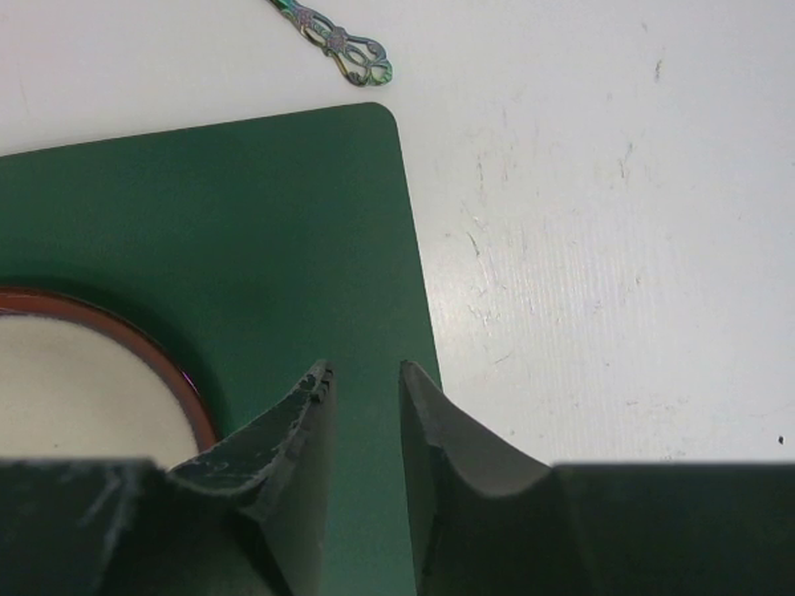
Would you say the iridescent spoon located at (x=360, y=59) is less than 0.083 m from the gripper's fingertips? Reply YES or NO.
NO
